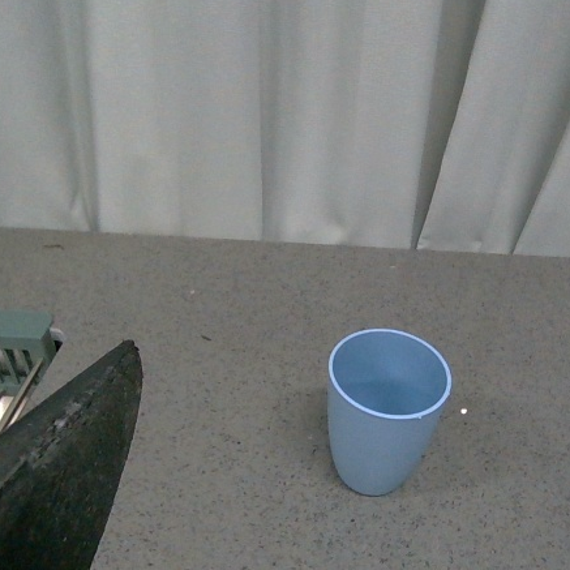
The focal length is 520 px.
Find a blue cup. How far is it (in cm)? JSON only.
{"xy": [389, 390], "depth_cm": 39.1}
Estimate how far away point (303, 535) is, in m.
0.35
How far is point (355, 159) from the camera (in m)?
0.60
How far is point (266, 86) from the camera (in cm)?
57.4
